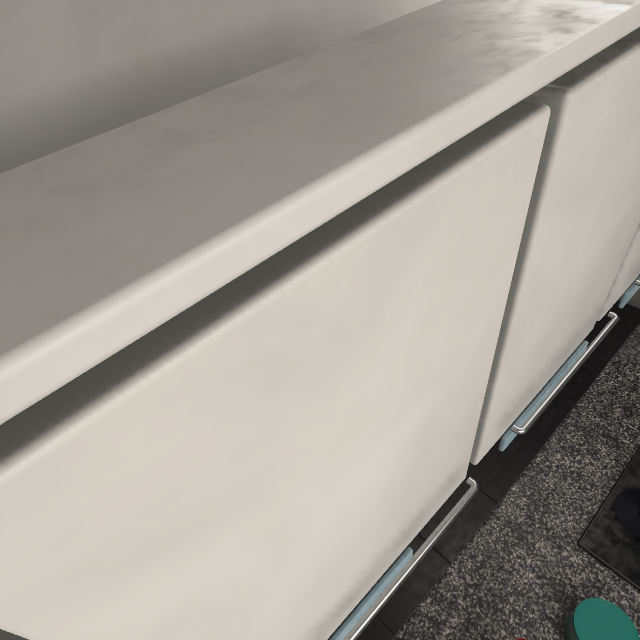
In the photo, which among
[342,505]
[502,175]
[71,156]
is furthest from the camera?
[342,505]

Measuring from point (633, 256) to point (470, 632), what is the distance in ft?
3.97

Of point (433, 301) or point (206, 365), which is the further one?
point (433, 301)

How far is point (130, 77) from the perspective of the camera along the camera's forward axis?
2.746ft

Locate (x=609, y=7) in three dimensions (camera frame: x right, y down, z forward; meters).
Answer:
(0.289, -0.312, 0.449)

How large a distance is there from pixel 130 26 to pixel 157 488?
33.20 inches

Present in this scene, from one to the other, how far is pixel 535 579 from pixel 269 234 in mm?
1700

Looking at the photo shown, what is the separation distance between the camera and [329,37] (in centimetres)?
109.2

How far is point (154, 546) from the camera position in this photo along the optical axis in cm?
31.4

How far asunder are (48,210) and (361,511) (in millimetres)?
492

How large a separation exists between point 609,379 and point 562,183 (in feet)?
5.96

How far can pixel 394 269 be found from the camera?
1.189 feet

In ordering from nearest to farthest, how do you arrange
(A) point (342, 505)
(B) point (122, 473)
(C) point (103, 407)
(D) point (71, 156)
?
(C) point (103, 407) < (B) point (122, 473) < (D) point (71, 156) < (A) point (342, 505)

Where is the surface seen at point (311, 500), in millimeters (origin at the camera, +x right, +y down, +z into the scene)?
(-9, 184, 460)

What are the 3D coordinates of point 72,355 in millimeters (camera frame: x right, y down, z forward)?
(-113, 16, 205)

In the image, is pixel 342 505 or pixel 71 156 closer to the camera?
pixel 71 156

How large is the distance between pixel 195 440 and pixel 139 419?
0.05m

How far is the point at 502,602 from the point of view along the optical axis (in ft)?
4.77

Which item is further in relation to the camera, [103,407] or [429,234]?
[429,234]

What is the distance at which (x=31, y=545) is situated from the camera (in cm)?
23.9

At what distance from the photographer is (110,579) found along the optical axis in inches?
11.72

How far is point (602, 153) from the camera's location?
0.58 meters

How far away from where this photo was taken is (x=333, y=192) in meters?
0.27
